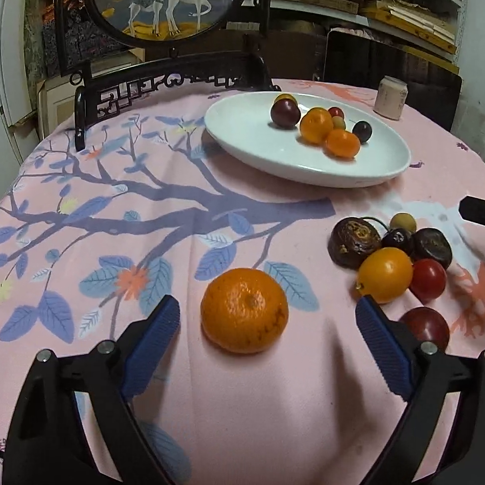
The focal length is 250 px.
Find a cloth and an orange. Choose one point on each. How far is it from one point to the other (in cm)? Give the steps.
Cloth: at (130, 220), depth ≈ 18.5 cm
Orange: at (243, 307), depth ≈ 11.1 cm
Difference across the image ≈ 11.3 cm
Depth difference = 18.5 − 11.1 = 7.4 cm
Distance = √(difference across the image² + depth difference²) = √(11.3² + 7.4²) = 13.5 cm
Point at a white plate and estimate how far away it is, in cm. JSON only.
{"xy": [238, 121], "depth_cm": 30.6}
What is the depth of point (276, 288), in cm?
12.4
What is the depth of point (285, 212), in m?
0.21
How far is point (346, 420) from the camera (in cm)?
9.7
